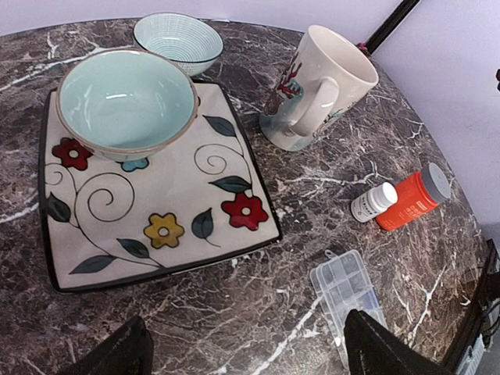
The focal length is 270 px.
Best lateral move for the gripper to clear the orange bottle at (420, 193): left.
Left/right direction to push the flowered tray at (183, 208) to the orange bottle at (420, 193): right.
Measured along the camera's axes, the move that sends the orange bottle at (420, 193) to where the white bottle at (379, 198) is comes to 0.054 m left, 0.006 m down and 0.014 m forward.
